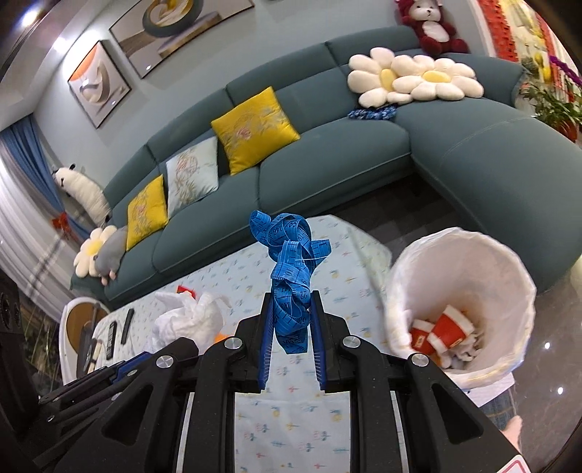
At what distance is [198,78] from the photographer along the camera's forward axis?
1.13 metres

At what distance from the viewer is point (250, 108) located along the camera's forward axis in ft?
3.57

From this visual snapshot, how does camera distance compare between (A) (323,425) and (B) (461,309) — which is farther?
(B) (461,309)

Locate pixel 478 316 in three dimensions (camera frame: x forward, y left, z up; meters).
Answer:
(0.351, -0.407, -0.156)

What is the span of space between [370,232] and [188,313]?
1006 millimetres

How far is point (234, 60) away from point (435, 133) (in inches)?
51.35

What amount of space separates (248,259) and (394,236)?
0.69 metres

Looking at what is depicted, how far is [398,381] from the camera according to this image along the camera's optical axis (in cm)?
6.3

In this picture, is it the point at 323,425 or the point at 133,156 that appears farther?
the point at 133,156

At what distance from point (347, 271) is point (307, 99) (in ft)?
3.81

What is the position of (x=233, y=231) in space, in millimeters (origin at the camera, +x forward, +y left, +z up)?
(969, 259, 60)

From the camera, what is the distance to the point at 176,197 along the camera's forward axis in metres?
1.20

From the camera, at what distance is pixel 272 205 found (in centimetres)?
91.8

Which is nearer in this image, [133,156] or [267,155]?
[267,155]

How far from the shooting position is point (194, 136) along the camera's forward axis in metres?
1.28

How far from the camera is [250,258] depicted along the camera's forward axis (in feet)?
1.86

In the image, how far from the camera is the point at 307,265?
0.406 ft

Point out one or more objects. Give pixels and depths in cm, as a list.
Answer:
- sofa (327, 152): 88.6 cm
